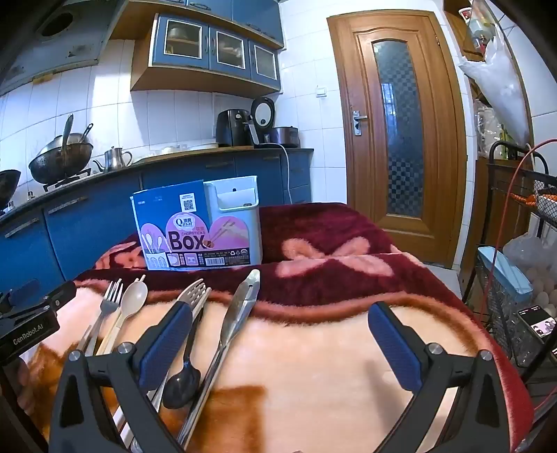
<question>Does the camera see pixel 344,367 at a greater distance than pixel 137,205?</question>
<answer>no</answer>
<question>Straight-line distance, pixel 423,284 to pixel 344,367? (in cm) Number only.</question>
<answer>13.9</answer>
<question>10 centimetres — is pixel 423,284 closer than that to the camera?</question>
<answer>no</answer>
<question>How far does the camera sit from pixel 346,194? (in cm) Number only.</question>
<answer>149.5</answer>
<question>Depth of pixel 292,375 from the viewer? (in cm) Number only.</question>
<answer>12.3</answer>
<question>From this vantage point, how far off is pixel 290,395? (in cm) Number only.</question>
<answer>10.7</answer>
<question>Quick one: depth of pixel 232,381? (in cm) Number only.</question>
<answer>11.9</answer>
